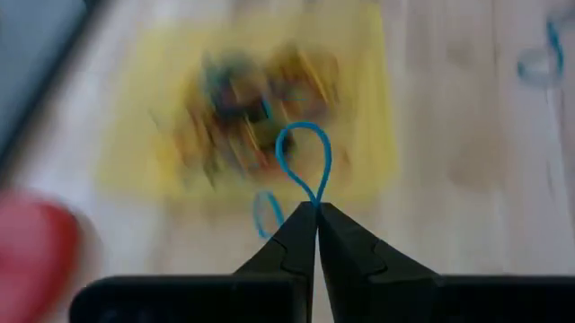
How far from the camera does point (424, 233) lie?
239 millimetres

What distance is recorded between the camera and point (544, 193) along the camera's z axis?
0.767ft

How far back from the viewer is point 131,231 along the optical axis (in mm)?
286

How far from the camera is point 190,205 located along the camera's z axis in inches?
11.22

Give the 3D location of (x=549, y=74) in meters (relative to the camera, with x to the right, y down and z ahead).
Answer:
(0.245, -0.085, 0.271)

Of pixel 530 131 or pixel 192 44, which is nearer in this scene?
pixel 530 131

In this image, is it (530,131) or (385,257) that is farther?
(530,131)

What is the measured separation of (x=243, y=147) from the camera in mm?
293

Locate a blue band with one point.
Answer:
(304,161)

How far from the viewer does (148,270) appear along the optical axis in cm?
26.8

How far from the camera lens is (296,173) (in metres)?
0.28

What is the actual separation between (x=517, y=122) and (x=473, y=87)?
0.05m

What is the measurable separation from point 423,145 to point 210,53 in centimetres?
26.9

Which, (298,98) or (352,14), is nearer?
(298,98)

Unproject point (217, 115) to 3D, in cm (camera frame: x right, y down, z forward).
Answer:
(-7.5, -5.1, 30.4)

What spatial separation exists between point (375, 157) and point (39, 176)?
1.229 ft

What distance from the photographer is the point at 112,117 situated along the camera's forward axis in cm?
34.8

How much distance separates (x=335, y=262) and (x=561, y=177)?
26.2 centimetres
